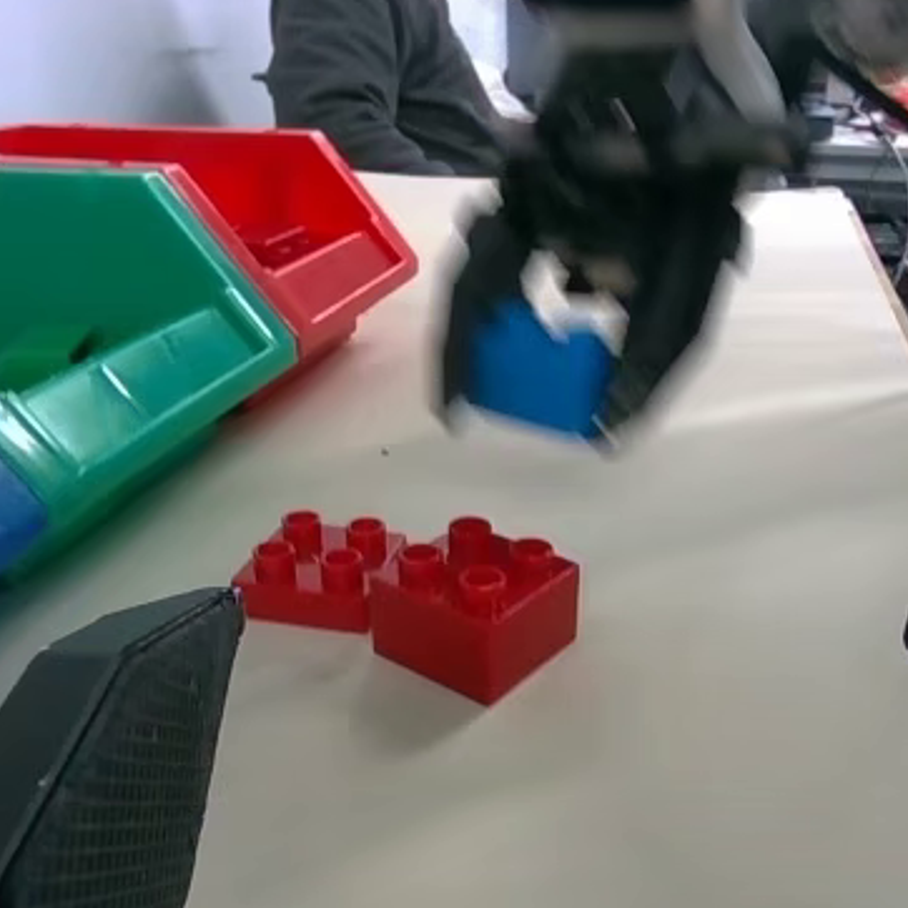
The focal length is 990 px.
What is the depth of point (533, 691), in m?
0.207
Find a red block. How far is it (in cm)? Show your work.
Pixel: (472, 608)
Endpoints: (390, 565), (563, 646)
Apparent size = √((563 − 390)² + (646 − 565)²) = 191 px
Actual size ≈ 4.1 cm
Distance from the camera = focal length × actual size / apparent size = 990 × 4.1 / 191 = 21.3 cm
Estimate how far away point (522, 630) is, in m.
0.205
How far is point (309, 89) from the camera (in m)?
1.142
